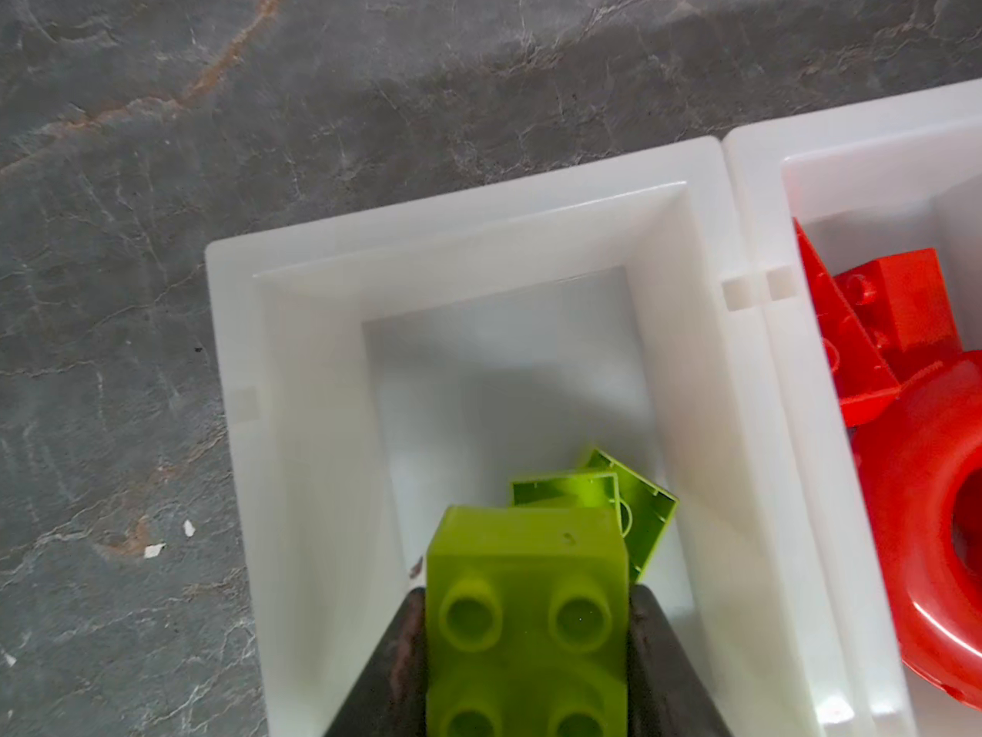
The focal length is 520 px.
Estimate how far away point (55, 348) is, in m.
0.192
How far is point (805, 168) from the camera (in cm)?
12.4
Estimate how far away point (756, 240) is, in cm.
11.5
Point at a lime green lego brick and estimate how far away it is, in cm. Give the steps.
Position in the image: (529, 683)
Endpoints: (428, 644), (625, 644)
Apparent span = 625 - 428 = 197 px
Physical span ≈ 2.9 cm
Distance = focal length · physical span / apparent span = 520 · 2.9 / 197 = 7.7 cm
